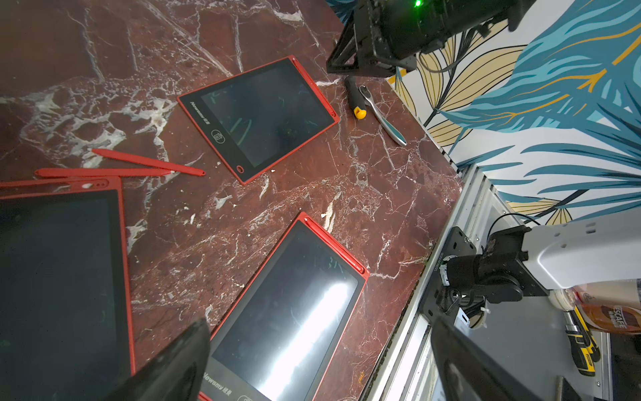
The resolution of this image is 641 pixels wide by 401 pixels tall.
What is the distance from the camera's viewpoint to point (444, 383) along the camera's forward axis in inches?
3.34

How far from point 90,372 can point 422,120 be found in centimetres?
72.6

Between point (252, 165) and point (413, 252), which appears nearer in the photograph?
point (252, 165)

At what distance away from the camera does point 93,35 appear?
0.938 ft

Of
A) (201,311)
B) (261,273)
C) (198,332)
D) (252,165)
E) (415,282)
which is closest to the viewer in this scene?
(198,332)

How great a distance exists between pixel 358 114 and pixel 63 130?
41.2 centimetres

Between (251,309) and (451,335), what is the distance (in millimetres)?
244

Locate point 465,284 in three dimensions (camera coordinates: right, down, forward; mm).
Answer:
(242, 132, 373)

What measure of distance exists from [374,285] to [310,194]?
0.17 meters

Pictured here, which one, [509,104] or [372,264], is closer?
[372,264]

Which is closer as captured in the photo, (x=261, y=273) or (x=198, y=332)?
(x=198, y=332)

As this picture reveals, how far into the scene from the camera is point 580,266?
256 millimetres

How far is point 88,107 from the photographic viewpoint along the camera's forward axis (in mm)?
262

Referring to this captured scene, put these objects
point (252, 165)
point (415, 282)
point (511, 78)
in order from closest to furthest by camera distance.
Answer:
point (252, 165) → point (415, 282) → point (511, 78)

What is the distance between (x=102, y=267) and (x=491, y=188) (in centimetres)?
77.7

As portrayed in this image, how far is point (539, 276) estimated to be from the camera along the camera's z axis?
11.39 inches

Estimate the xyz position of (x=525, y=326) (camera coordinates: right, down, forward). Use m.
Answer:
(0.444, 0.256, 0.482)

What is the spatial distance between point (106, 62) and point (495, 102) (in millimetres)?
686

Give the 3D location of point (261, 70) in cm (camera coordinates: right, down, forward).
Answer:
(-9.8, -20.4, 37.9)

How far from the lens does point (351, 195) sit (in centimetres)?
39.2

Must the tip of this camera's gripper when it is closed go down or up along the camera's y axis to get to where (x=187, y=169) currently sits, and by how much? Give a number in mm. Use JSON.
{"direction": "up", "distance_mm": 86}

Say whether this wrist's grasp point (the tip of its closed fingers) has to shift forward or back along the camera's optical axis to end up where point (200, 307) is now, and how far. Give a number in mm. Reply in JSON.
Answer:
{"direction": "forward", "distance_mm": 158}

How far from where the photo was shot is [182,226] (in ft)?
0.88

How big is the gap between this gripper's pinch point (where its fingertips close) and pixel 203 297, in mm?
218

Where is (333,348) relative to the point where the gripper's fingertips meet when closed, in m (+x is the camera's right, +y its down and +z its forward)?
(0.019, 0.136, 0.206)

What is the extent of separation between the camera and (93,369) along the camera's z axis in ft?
0.67

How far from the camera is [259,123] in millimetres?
348
